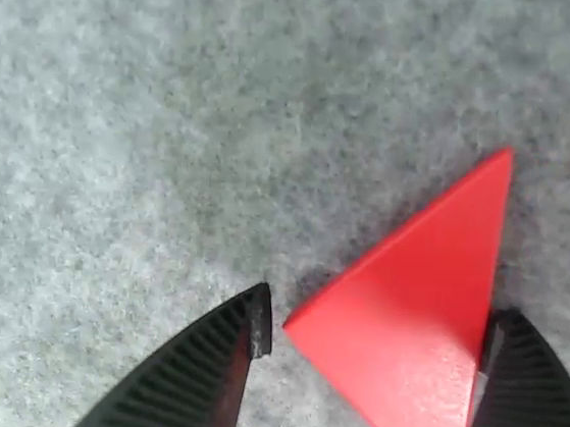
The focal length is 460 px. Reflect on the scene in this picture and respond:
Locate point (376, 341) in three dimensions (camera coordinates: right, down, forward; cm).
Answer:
(2.2, 3.1, 10.9)

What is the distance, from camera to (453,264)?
0.327 feet

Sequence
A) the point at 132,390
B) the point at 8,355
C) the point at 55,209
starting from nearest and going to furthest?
1. the point at 132,390
2. the point at 55,209
3. the point at 8,355

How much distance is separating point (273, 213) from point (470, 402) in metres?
0.066

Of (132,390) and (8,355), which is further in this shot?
(8,355)

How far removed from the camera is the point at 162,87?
11.5 centimetres

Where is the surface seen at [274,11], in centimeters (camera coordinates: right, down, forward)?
(-0.2, -4.4, 10.3)

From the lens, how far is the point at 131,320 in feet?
0.449

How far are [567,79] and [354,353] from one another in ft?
0.248

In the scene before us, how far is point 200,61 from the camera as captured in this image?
110mm

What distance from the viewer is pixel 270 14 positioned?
0.104m

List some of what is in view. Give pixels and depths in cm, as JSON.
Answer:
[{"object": "red triangle", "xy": [417, 338], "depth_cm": 10.6}]

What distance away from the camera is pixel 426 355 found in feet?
0.351

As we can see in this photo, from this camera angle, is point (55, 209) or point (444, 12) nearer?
point (444, 12)

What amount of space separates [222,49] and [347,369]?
0.082 meters

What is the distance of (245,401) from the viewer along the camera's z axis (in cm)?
13.4

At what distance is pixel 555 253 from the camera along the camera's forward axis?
0.101 m

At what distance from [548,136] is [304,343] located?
72 mm
